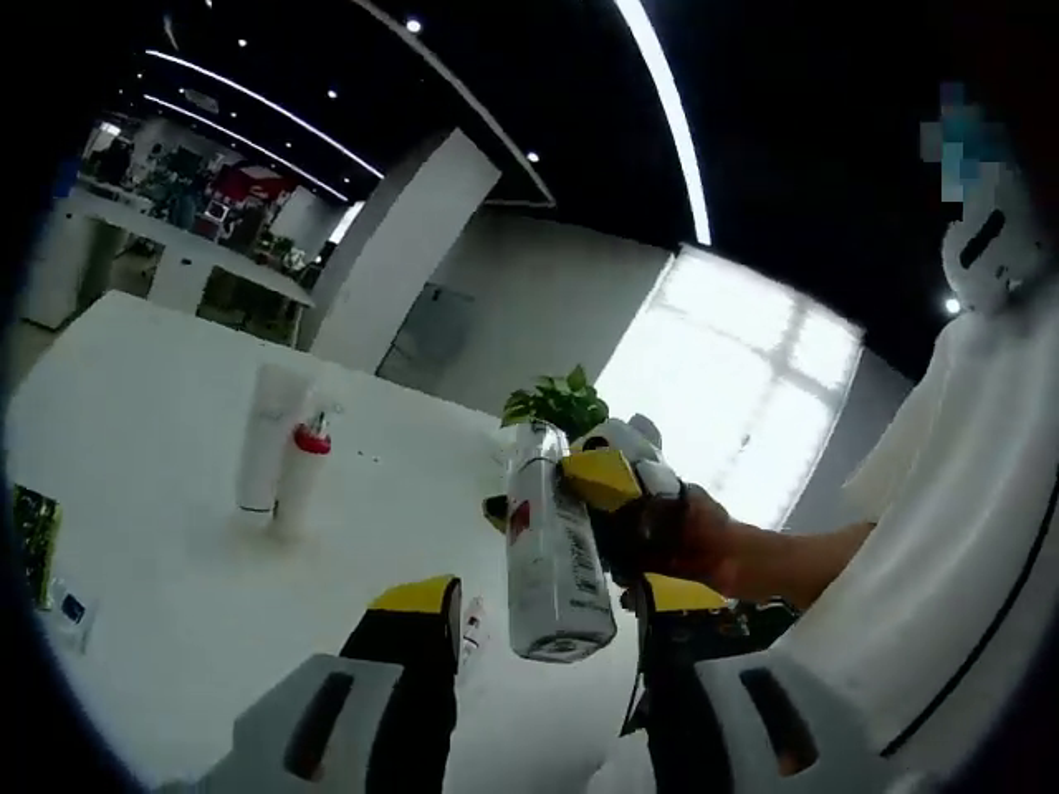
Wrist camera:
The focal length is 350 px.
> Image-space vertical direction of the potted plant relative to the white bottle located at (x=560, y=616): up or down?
up
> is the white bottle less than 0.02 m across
no
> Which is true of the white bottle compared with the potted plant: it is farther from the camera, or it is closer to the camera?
closer
